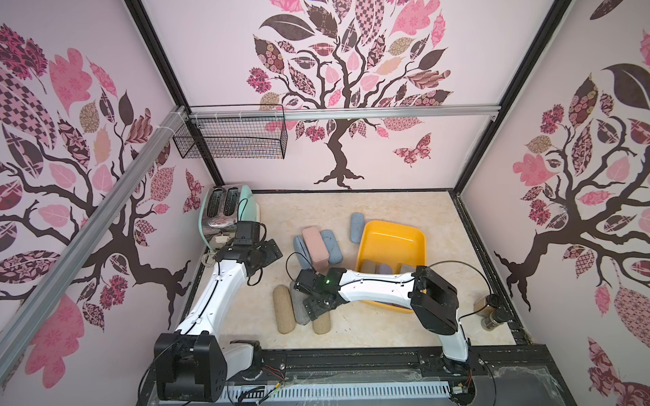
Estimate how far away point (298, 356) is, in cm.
78.3
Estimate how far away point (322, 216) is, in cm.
114.6
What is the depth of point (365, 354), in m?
0.783
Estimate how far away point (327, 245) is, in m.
0.997
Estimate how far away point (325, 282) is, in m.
0.622
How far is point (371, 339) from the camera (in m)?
0.808
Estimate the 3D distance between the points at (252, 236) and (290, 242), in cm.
38.8
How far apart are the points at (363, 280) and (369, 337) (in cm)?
36.0
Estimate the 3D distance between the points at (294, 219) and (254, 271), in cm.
41.4
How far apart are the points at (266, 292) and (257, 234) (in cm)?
32.6
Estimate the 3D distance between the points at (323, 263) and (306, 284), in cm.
29.6
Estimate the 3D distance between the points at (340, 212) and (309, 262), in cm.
32.9
